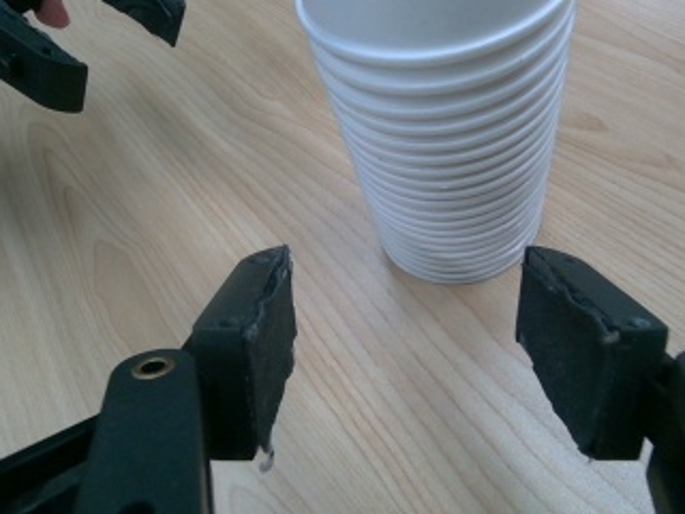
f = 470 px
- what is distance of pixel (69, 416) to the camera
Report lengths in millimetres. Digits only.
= 210
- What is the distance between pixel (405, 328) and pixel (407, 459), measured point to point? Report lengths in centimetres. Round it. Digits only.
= 5
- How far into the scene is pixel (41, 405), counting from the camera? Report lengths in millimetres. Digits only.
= 217
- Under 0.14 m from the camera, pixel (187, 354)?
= yes
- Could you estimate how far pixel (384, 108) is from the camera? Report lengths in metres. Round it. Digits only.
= 0.12
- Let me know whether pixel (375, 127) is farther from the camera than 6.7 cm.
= yes
